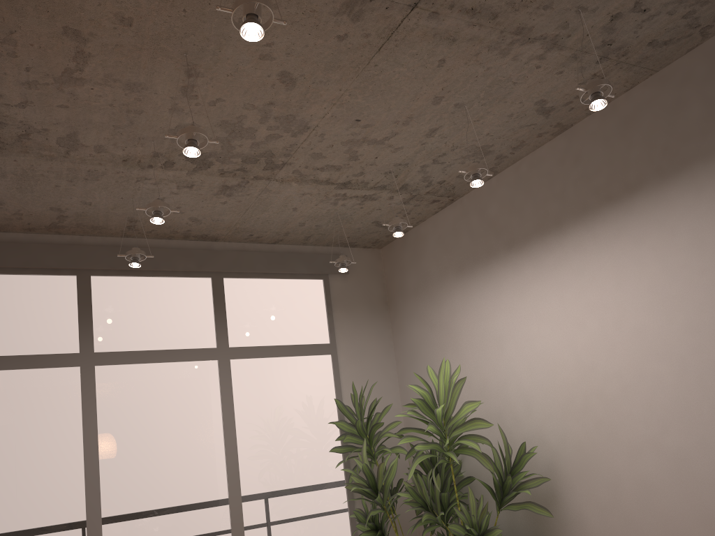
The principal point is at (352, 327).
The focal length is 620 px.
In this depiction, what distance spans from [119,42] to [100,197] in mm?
1652

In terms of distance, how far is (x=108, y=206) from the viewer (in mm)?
4214

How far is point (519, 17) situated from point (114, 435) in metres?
3.74

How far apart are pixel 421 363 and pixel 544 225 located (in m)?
1.77

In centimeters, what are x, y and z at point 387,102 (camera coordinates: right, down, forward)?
(19, -121, 330)

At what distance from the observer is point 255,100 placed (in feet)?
10.3

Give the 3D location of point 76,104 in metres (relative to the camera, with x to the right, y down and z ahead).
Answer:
(-1.34, -1.08, 2.99)

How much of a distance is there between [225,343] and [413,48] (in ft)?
9.54

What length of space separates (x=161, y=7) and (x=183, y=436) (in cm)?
317

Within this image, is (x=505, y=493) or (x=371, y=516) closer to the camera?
(x=505, y=493)

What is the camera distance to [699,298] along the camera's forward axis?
3140mm

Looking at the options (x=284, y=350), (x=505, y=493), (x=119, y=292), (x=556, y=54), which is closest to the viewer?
(x=556, y=54)

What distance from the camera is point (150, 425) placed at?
4635mm

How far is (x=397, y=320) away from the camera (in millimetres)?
5700

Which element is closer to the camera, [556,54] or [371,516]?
[556,54]

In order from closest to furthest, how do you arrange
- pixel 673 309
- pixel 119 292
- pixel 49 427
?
pixel 673 309 → pixel 49 427 → pixel 119 292

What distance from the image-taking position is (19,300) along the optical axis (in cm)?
440

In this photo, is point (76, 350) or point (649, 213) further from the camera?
point (76, 350)

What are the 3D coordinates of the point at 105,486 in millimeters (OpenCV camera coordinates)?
(-1775, 1138, 4409)

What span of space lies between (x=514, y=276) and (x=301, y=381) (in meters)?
2.01

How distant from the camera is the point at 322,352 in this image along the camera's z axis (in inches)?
213

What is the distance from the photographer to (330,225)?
16.8ft

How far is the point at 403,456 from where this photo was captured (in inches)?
220
